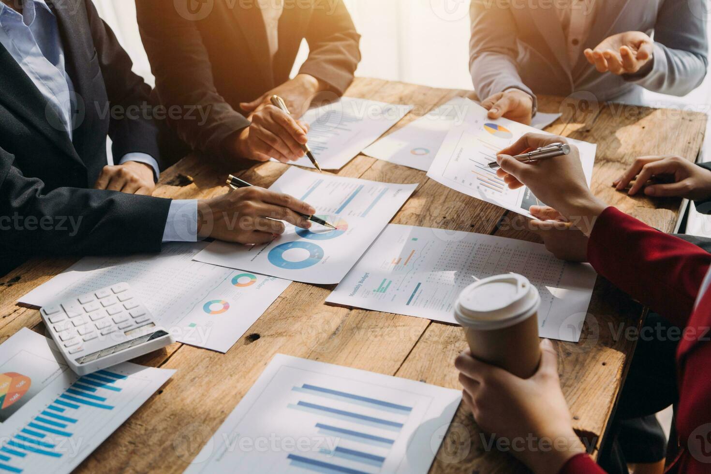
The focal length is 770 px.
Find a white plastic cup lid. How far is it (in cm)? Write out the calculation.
Pixel: (497, 302)
Edges: (454, 312), (538, 293)
Apparent span = √((538 - 454)² + (312 - 293)²) = 86 px
Real span ≈ 7.5 cm
Depth = focal length · real span / apparent span = 770 · 7.5 / 86 = 67.2 cm
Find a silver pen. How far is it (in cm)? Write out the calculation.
Pixel: (540, 154)
Edges: (488, 166), (570, 146)
Apparent span = √((570 - 488)² + (166 - 146)²) = 84 px
Real span ≈ 10.1 cm
Depth = focal length · real span / apparent span = 770 · 10.1 / 84 = 92.6 cm
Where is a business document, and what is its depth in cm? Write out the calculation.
Pixel: (456, 266)
Edges: (354, 266), (593, 286)
Apparent span = √((593 - 354)² + (286 - 266)²) = 240 px
Real span ≈ 28.5 cm
Depth = focal length · real span / apparent span = 770 · 28.5 / 240 = 91.4 cm
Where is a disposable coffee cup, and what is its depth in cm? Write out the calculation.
Pixel: (502, 322)
Edges: (483, 278), (525, 378)
Apparent span = √((525 - 483)² + (378 - 278)²) = 108 px
Real span ≈ 9.6 cm
Depth = focal length · real span / apparent span = 770 · 9.6 / 108 = 68.4 cm
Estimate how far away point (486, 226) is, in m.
1.014
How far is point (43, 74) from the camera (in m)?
1.174
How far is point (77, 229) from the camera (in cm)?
98.9
